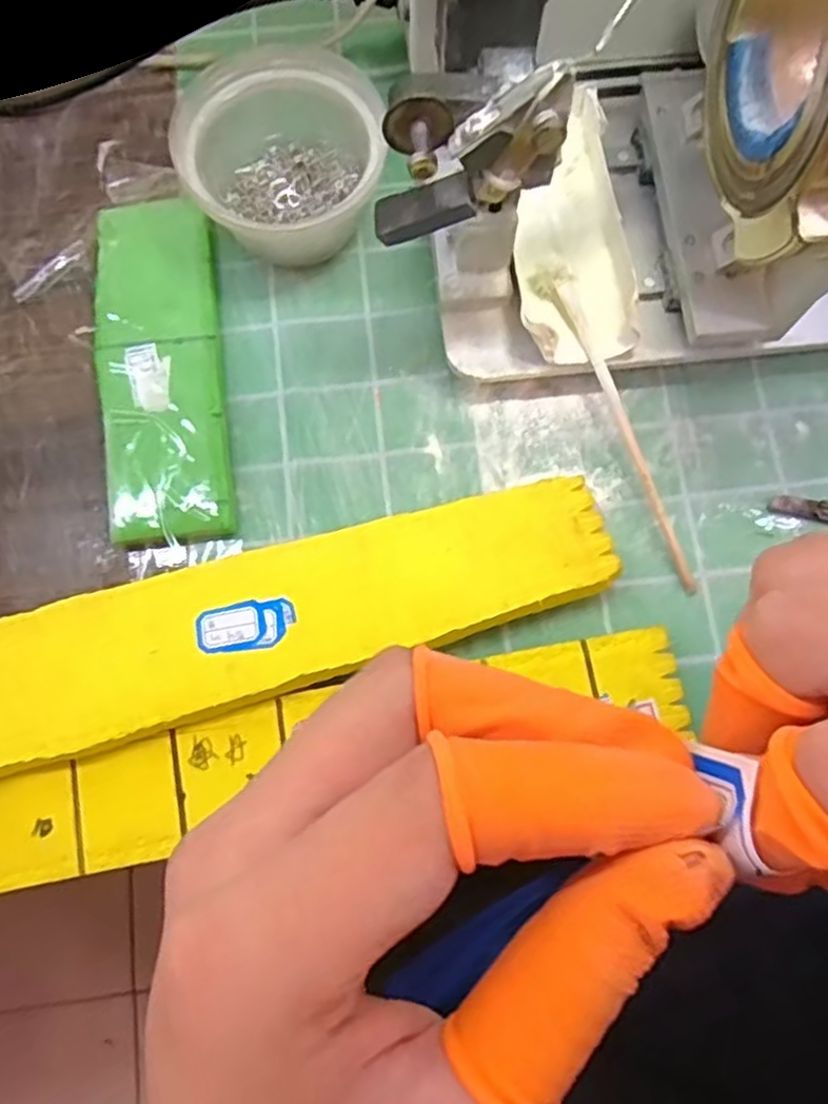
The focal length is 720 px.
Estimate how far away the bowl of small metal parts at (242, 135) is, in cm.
36.3
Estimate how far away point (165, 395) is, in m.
0.350
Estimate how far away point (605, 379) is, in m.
0.333
